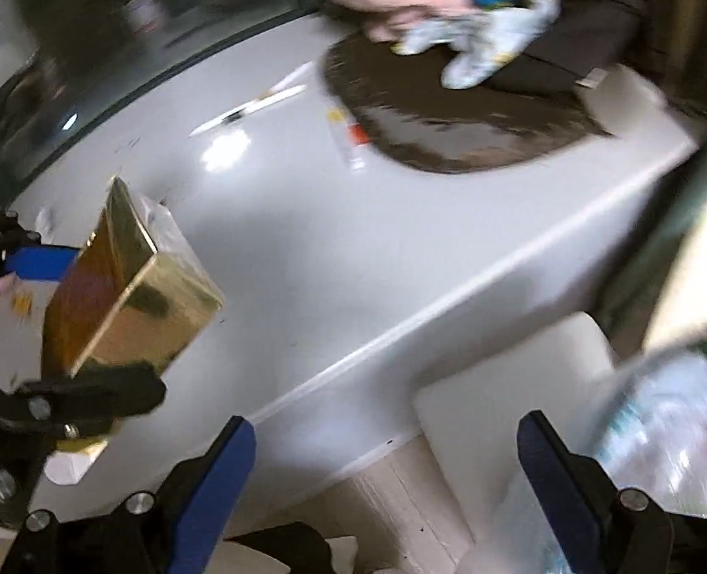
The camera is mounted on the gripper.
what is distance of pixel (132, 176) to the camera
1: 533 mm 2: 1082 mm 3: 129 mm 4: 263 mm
1
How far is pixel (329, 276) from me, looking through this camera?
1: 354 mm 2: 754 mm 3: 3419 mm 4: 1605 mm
1
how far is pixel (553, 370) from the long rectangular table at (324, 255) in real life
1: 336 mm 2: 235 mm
1
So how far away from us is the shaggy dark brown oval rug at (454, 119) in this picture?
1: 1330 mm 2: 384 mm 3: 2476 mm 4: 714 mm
2
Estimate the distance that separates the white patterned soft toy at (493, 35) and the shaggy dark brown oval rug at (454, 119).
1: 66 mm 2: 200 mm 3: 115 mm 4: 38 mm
3
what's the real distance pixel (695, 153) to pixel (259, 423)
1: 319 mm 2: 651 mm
2
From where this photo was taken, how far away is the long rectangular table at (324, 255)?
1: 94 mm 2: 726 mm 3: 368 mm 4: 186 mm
3
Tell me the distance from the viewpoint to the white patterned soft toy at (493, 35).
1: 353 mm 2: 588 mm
1
